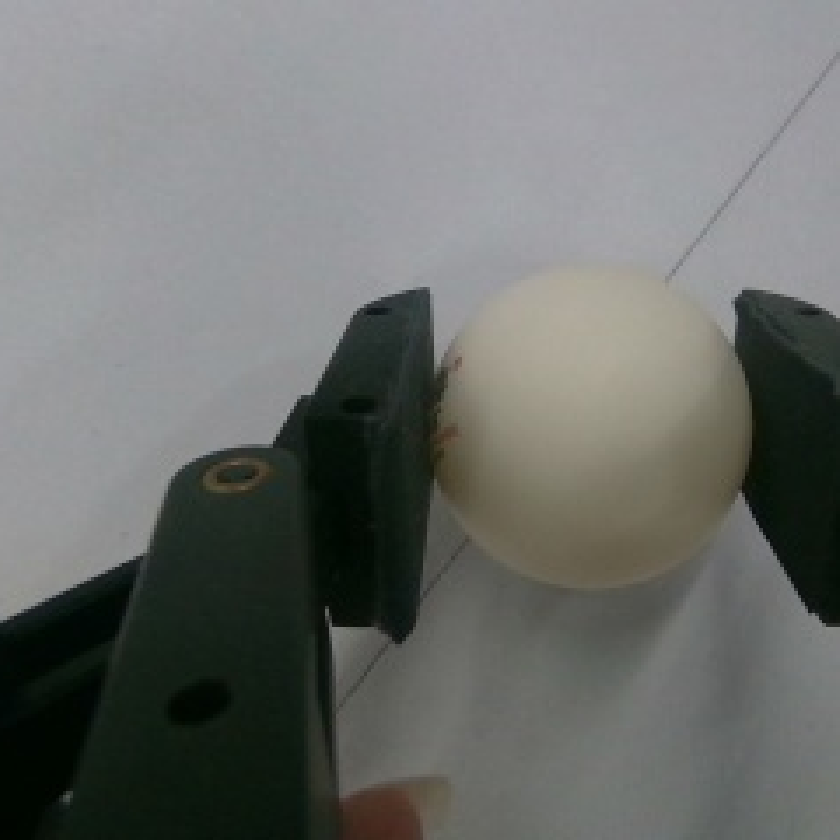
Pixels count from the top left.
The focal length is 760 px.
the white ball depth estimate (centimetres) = 7.3
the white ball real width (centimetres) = 3.5
